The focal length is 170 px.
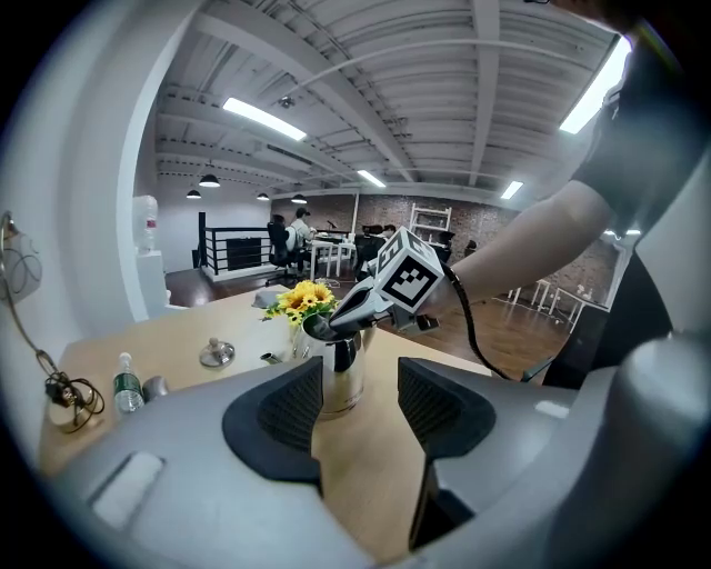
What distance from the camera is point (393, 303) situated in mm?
213

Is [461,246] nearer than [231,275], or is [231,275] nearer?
[231,275]

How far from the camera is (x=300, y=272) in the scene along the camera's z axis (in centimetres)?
355.5

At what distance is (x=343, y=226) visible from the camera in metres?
5.241

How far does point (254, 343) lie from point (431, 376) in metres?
0.507

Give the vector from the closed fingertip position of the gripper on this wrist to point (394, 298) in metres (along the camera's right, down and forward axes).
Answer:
(0.037, -0.031, 0.090)

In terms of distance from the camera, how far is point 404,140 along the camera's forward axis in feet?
8.636

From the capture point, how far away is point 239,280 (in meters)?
2.800

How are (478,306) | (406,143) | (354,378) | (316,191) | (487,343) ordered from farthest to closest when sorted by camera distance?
(316,191), (478,306), (406,143), (487,343), (354,378)

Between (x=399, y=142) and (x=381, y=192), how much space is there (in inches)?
77.34

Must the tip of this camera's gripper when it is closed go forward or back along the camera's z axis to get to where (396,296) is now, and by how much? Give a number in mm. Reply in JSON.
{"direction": "forward", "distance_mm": 88}

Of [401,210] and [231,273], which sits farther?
[401,210]

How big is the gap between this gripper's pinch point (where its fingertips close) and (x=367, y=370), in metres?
0.344

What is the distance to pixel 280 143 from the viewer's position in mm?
2614

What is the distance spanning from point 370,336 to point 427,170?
4363 millimetres

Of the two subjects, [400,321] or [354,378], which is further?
[354,378]

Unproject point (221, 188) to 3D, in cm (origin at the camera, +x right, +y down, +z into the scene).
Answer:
(-403.2, -271.4, 381.3)

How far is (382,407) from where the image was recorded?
0.301 metres

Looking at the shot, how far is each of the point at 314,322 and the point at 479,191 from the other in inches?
201.95

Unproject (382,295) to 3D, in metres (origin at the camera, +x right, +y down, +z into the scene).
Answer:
(0.030, 0.018, 0.198)

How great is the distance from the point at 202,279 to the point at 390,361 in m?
3.777

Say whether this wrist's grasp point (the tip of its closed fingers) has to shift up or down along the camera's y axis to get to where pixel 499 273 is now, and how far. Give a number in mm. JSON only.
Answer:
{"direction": "up", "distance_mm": 61}

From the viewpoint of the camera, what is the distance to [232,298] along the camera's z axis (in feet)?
2.117

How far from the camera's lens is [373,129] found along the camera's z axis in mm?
2023

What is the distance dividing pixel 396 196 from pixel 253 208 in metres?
4.577

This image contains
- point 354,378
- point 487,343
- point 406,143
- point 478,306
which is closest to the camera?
point 354,378

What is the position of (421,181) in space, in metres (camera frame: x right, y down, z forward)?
(1.885, -2.887, 4.364)
